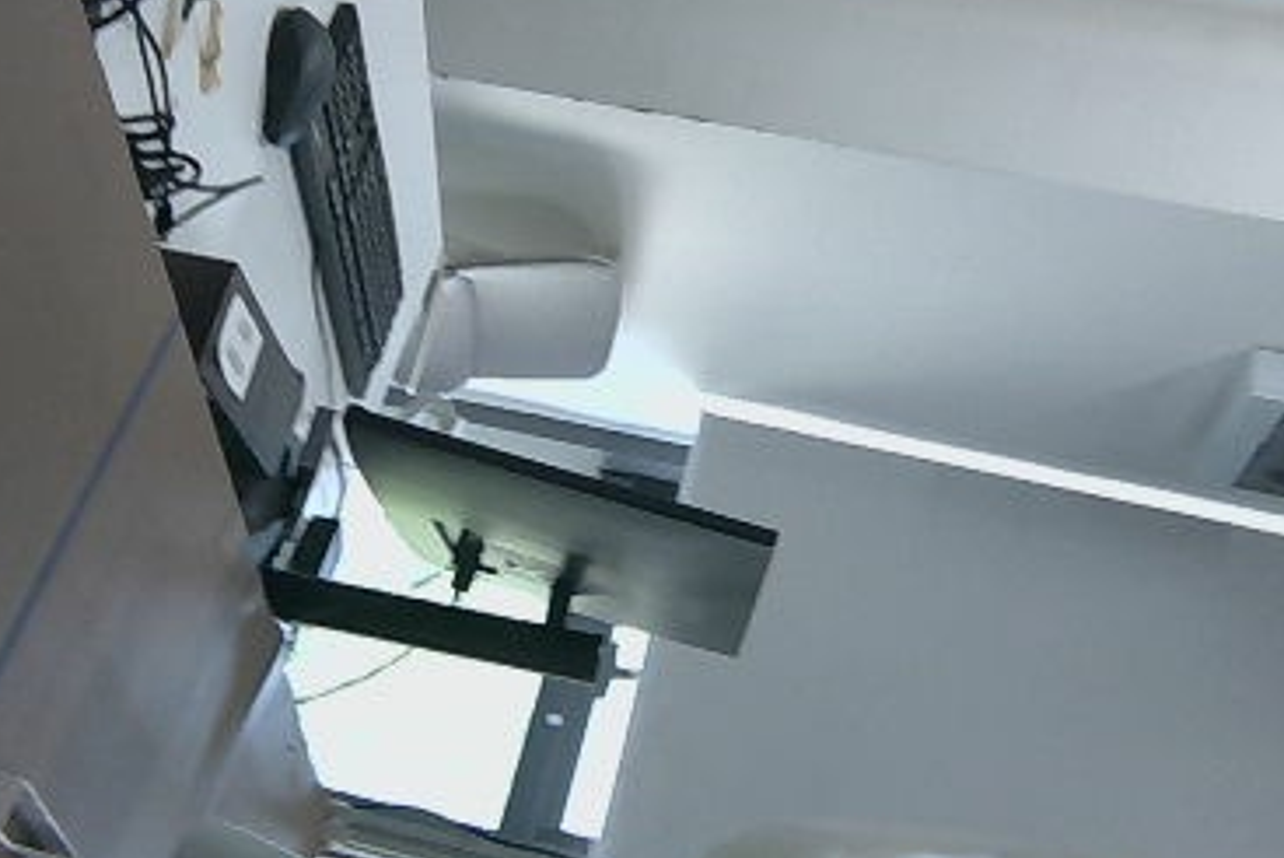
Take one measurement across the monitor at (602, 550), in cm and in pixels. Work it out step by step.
Real span ≈ 30.8 cm
Edges: (366, 481), (755, 595)
Span in the image = √((755 - 366)² + (595 - 481)²) = 405 px
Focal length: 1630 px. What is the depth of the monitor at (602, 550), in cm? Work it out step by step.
Depth = focal length · real span / span in the image = 1630 · 30.8 / 405 = 124.0 cm
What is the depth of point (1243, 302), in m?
2.473
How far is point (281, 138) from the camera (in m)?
1.253
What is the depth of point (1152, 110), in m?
2.405
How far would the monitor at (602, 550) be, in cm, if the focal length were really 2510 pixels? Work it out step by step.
Depth = focal length · real span / span in the image = 2510 · 30.8 / 405 = 190.9 cm
